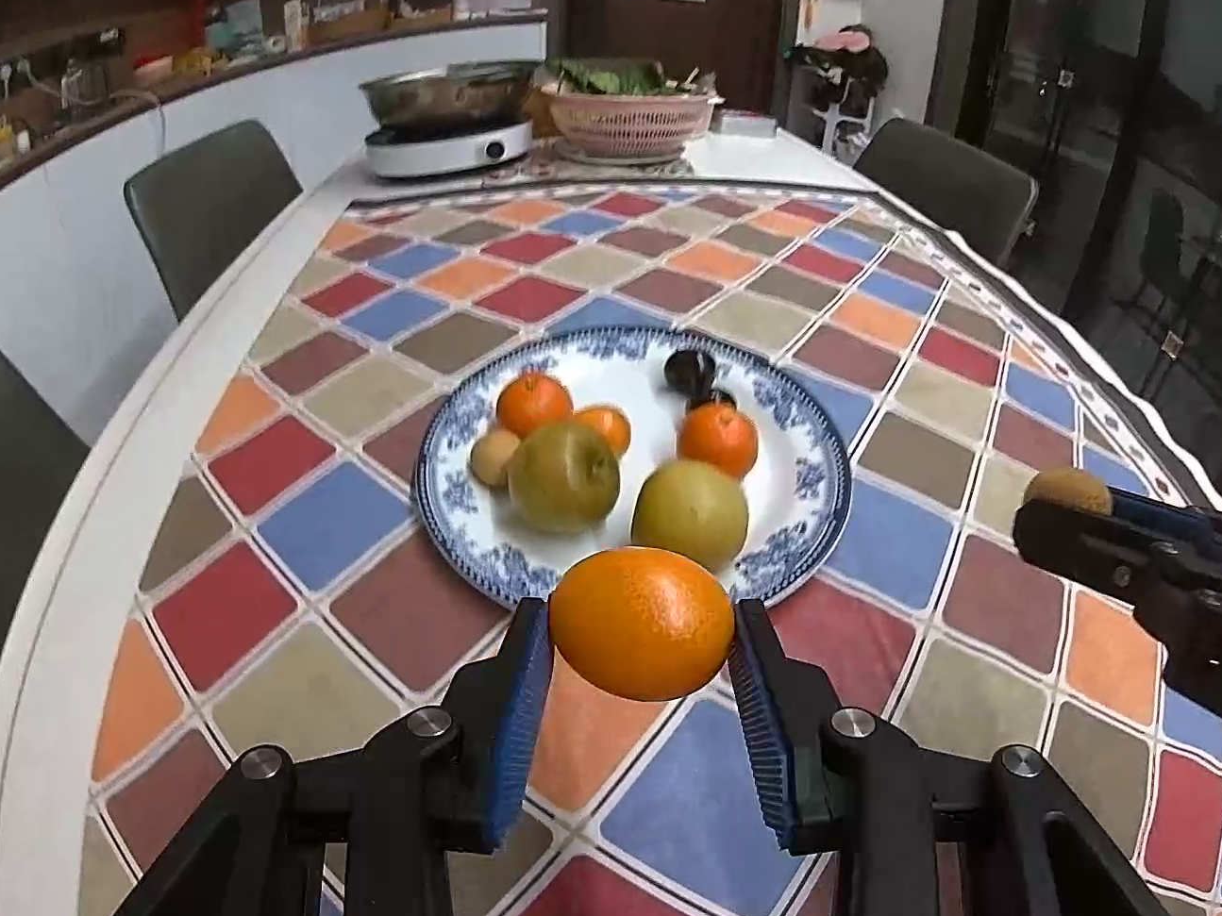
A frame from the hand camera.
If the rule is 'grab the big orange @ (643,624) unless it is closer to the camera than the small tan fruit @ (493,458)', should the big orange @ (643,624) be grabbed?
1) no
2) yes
1
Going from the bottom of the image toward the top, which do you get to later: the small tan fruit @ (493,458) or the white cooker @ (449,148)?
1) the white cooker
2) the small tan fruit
1
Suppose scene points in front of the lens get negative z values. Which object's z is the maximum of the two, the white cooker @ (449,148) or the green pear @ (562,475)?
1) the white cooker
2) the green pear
2
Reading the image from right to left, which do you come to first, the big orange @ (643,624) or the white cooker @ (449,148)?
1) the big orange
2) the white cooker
1
